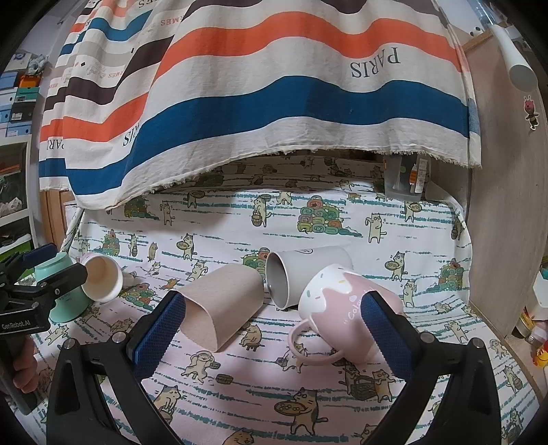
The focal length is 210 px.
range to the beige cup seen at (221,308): 19 cm.
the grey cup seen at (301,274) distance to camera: 26 cm.
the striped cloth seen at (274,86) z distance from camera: 25 cm.
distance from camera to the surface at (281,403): 14 cm.
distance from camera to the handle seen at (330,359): 17 cm.
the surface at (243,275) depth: 25 cm.
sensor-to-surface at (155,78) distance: 24 cm.
